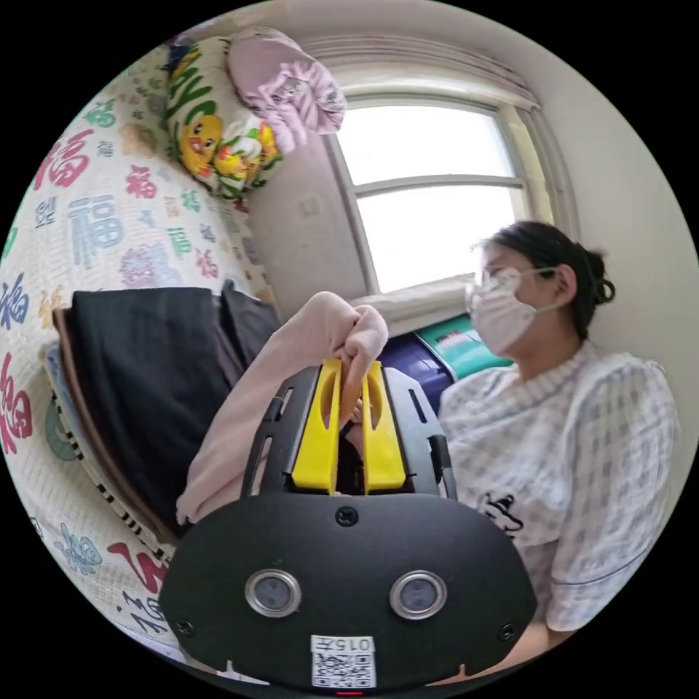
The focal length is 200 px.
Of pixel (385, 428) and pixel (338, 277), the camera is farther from pixel (338, 277).
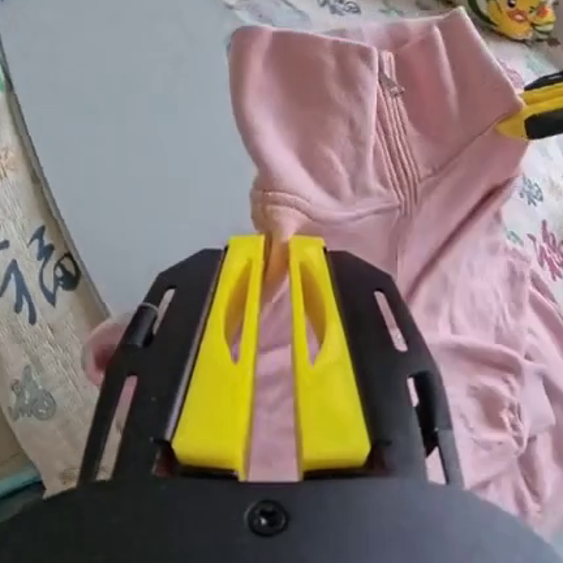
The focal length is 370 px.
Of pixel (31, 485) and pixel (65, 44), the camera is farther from pixel (65, 44).
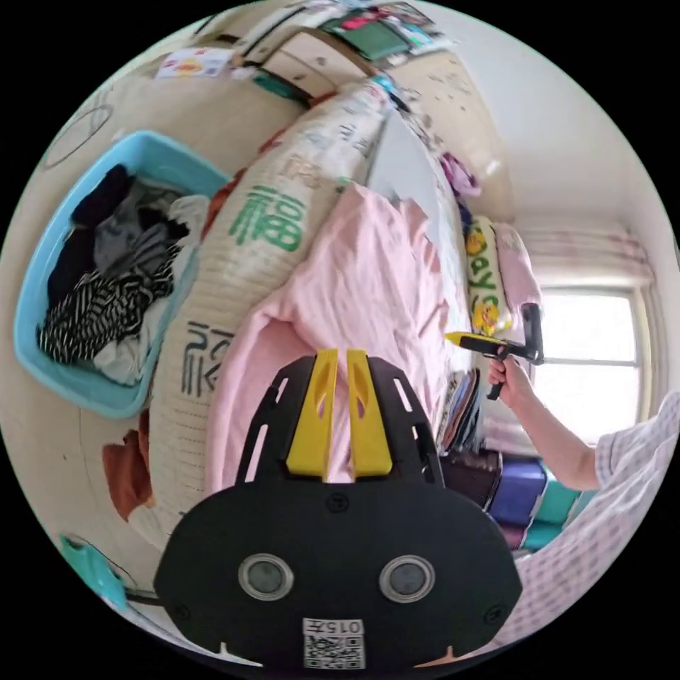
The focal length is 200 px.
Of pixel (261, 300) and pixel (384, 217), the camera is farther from pixel (384, 217).
